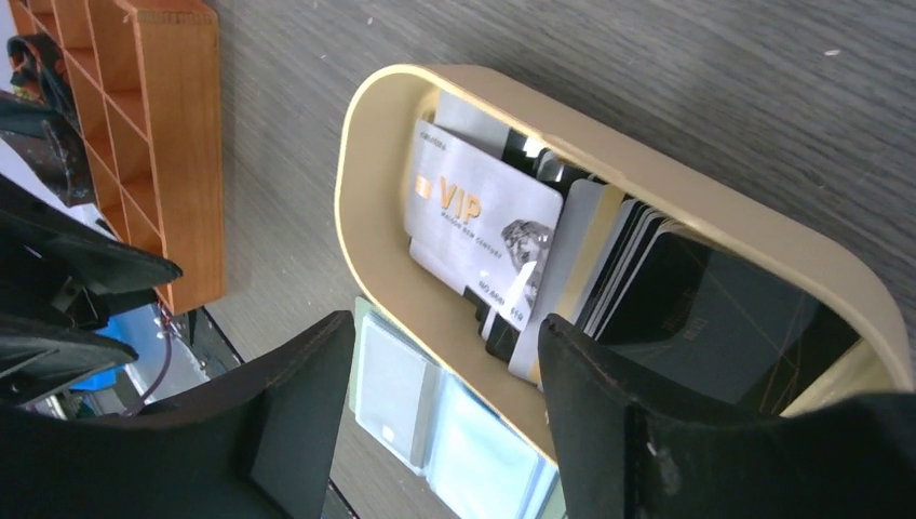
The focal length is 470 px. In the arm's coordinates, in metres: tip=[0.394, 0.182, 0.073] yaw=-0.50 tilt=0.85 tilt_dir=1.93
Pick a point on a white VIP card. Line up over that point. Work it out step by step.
White VIP card: pixel (482, 216)
Going straight down, the gripper lands at: (501, 291)
Error right in the image ≈ -0.013 m
Error up in the image ≈ 0.025 m
Image right, in the arm's axes = (cos(yaw), sin(yaw)) = (cos(-0.50), sin(-0.50)) = (0.878, -0.479)
Image up, in the arm's axes = (-sin(yaw), cos(yaw)) = (0.479, 0.878)
Move = error right * image right + error up * image up = -0.013 * (0.878, -0.479) + 0.025 * (0.479, 0.878) = (0.001, 0.028) m
Goal = tip + move = (0.394, 0.182) + (0.001, 0.028) = (0.395, 0.210) m
Length of the move = sqrt(0.001^2 + 0.028^2) = 0.028 m
Lined up already (within 0.02 m)? 0.028 >= 0.02, so no
